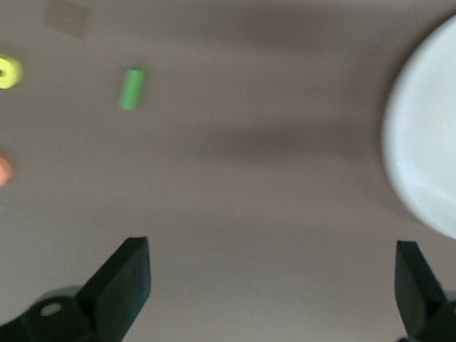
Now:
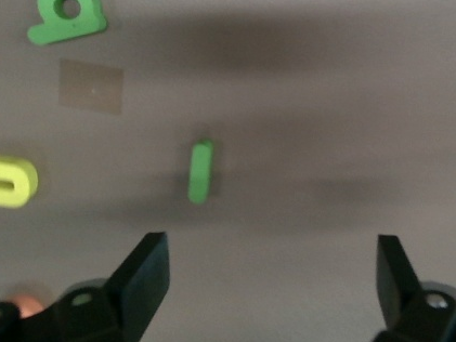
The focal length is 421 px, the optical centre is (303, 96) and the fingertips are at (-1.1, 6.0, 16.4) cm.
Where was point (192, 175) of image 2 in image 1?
[127, 91]
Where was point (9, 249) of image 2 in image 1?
out of view
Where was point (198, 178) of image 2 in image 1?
[131, 94]
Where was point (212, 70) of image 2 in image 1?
[152, 22]
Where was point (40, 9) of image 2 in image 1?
out of view
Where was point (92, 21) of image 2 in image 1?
out of view
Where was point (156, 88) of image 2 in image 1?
[111, 26]
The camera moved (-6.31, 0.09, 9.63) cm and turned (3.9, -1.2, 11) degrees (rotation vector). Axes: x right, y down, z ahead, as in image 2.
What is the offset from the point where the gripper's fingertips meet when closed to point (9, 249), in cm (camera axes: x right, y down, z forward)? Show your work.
In image 1: out of view, so can't triangulate
Depth by eye ≈ 22.3 cm
Right of the camera ≈ -15.8 cm
Down from the camera ≈ 8.2 cm
Offset = (right, down, depth) - fingertips = (-15.8, 8.2, 22.3) - (-1.1, 6.0, 16.4) = (-14.7, 2.2, 5.9) cm
If I closed now, would that point be between the fingertips? no
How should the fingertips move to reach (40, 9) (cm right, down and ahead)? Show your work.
In image 1: out of view, so can't triangulate
Depth by eye ≈ 18.2 cm
Right of the camera = (x - centre x) × depth / focal length = (40 - 303) × 18.2 / 421 = -11.4 cm
Down from the camera = (y - centre y) × depth / focal length = (9 - 96) × 18.2 / 421 = -3.8 cm
Offset = (right, down, depth) - fingertips = (-11.4, -3.8, 18.2) - (-1.1, 6.0, 16.4) = (-10.3, -9.8, 1.8) cm
If I closed now, would that point be between the fingertips? no
